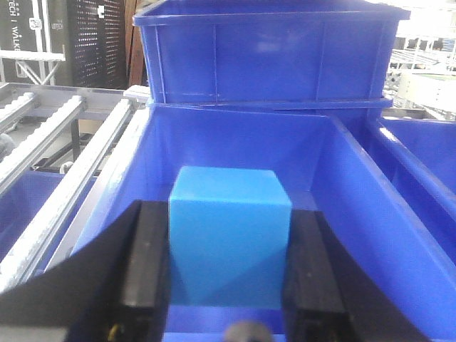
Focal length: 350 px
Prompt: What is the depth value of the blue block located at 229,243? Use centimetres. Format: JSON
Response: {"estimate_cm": 10.2}

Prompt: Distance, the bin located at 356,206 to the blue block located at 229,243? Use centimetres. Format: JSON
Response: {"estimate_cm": 45.4}

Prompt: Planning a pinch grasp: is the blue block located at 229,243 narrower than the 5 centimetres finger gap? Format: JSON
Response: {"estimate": true}

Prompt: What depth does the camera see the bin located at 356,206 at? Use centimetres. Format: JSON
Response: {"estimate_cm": 51.0}

